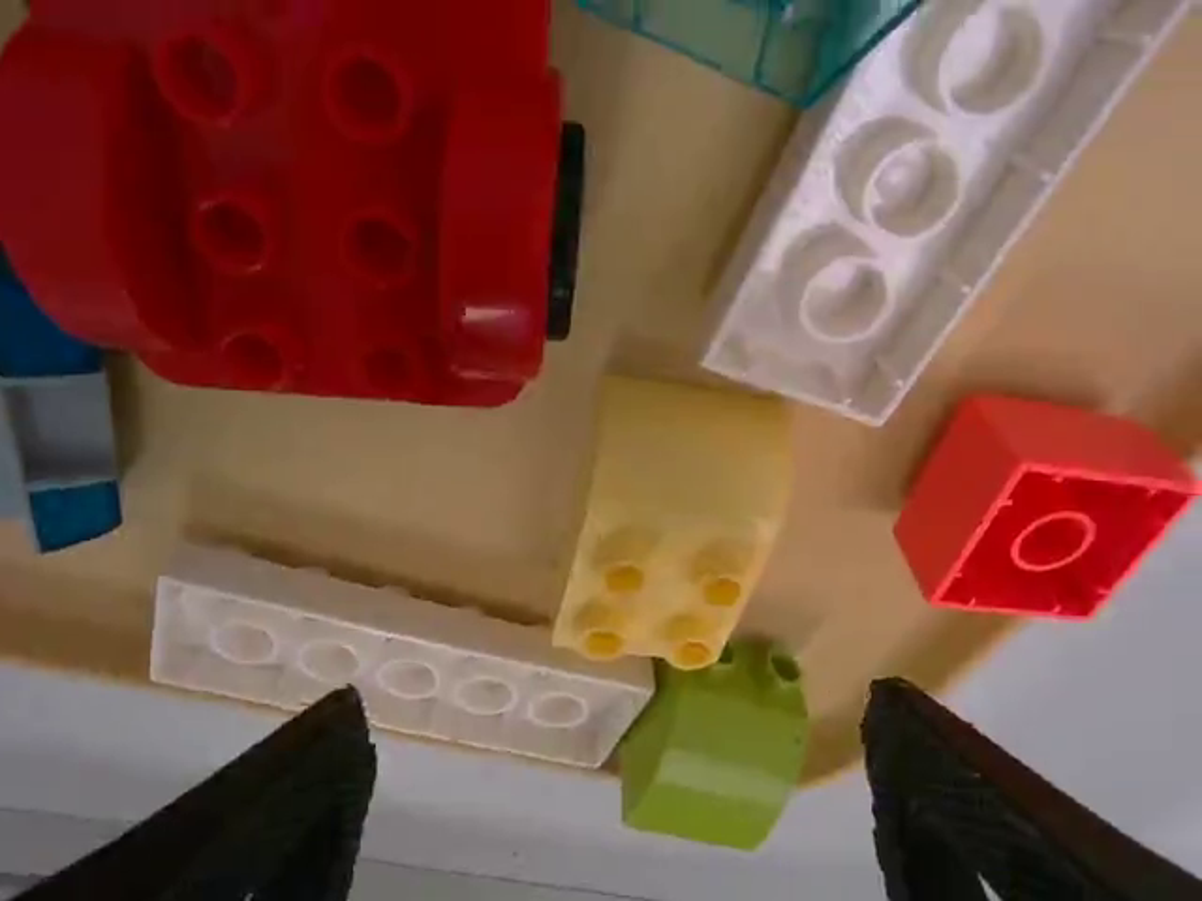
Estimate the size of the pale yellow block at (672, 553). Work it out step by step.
True size ≈ 5.0 cm
Edge pixels: (652, 656), (706, 389)
Size in pixels = √((706 − 652)² + (656 − 389)²) = 272 px
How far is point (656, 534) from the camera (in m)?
0.118
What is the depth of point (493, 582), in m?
0.153
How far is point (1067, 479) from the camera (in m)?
0.119
